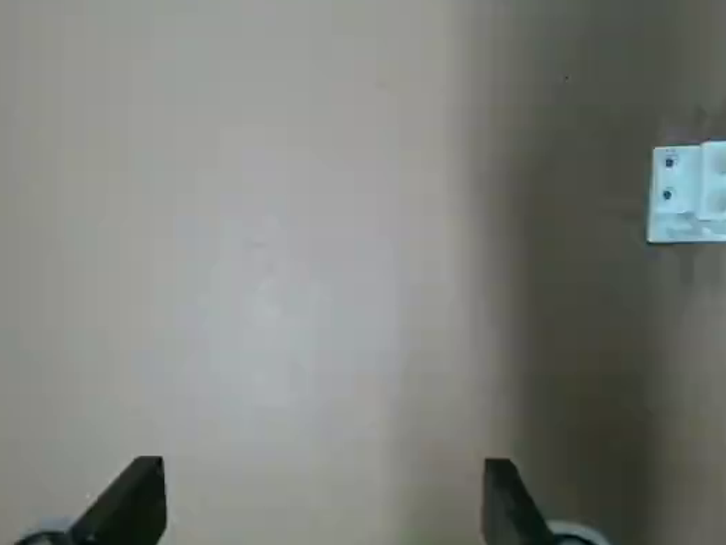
Depth to point column 116, row 215, please. [centimeters] 60.7
Depth to point column 545, row 534, please. [centimeters] 10.3
Depth to point column 71, row 99, please. [centimeters] 58.6
Depth to point column 24, row 278, please. [centimeters] 62.4
Depth to point column 233, row 268, please. [centimeters] 61.3
